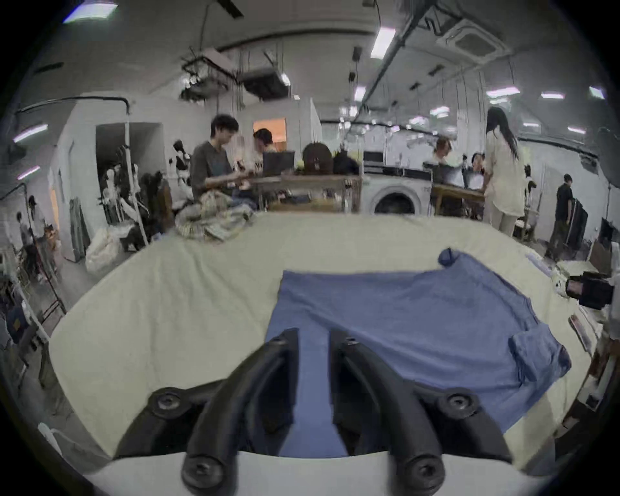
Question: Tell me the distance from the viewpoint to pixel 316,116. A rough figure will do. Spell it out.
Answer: Five hundred fifty-four centimetres.

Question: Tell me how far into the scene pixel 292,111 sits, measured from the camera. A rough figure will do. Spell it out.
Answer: Four hundred eighty-seven centimetres.

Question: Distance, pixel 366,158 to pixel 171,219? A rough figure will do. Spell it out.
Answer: Seven hundred centimetres.

